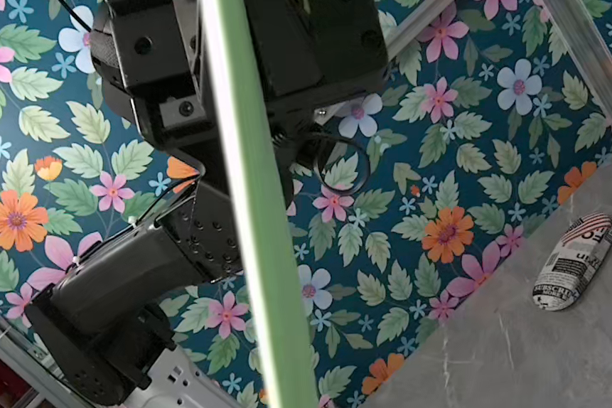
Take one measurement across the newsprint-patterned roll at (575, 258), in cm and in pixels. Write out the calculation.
Real size ≈ 16.5 cm
Edge pixels: (542, 309), (606, 213)
Size in pixels = √((606 - 542)² + (309 - 213)²) = 115 px
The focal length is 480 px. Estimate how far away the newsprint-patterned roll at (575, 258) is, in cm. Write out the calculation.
Depth = focal length · real size / size in pixels = 480 · 16.5 / 115 = 68.9 cm
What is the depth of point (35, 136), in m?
0.725
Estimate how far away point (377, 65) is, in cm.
17.4
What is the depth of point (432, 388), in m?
0.717
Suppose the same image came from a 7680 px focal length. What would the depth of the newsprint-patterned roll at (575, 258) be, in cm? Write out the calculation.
Depth = focal length · real size / size in pixels = 7680 · 16.5 / 115 = 1101.9 cm
